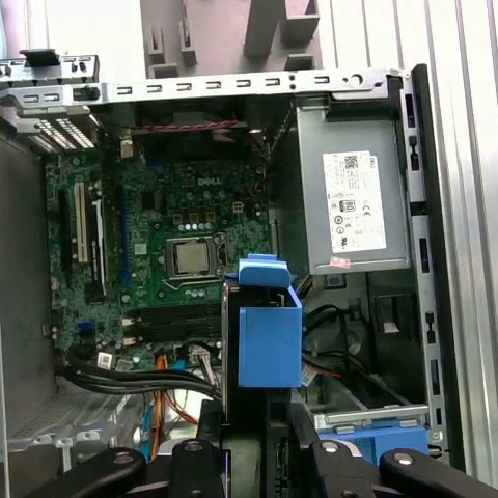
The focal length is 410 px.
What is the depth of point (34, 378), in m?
0.398
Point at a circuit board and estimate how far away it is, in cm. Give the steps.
Position in the image: (145, 236)
Opposite edges: (50, 261), (247, 253)
Size in pixels = sqrt((247 - 50)**2 + (261 - 253)**2) = 197 px
True size ~ 21.5 cm
Depth = focal length * true size / size in pixels = 410 * 21.5 / 197 = 44.7 cm
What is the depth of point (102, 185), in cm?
38.1
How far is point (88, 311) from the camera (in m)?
0.443
